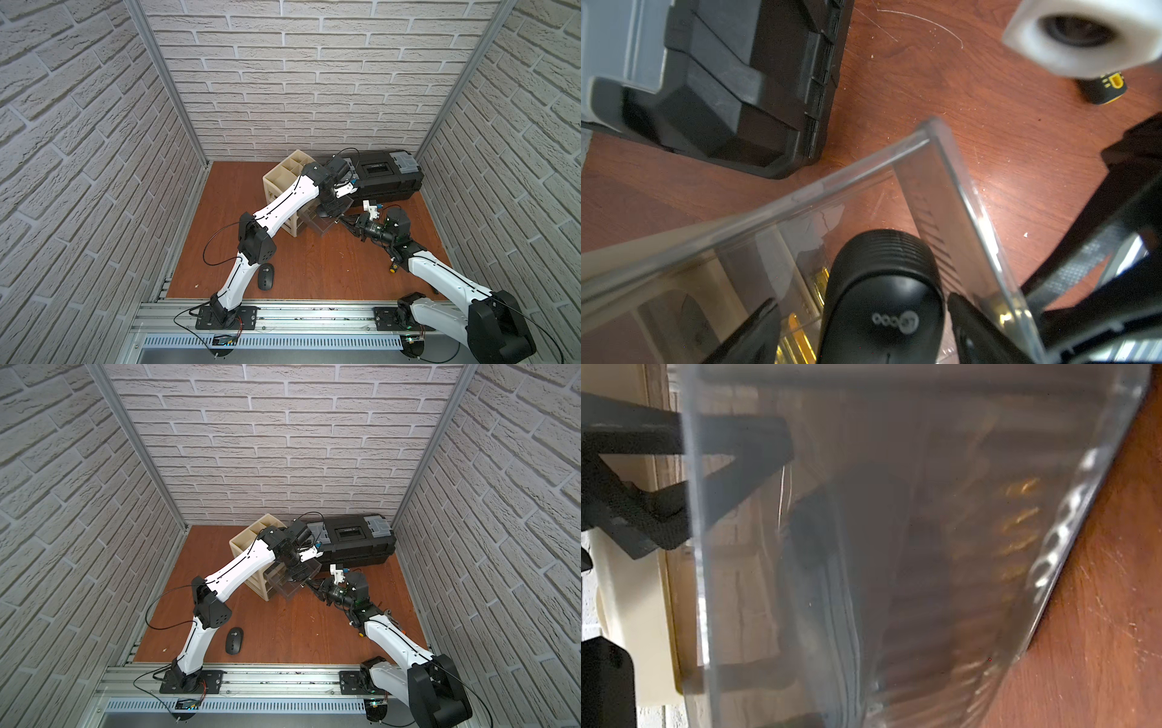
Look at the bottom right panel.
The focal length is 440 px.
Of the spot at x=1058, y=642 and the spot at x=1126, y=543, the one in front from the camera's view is the spot at x=1126, y=543.
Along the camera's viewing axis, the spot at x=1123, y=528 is 236 millimetres out.
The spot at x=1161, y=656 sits 216 millimetres from the camera.
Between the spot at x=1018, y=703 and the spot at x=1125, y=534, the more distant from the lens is the spot at x=1018, y=703.
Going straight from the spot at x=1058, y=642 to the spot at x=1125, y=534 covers 73 millimetres.
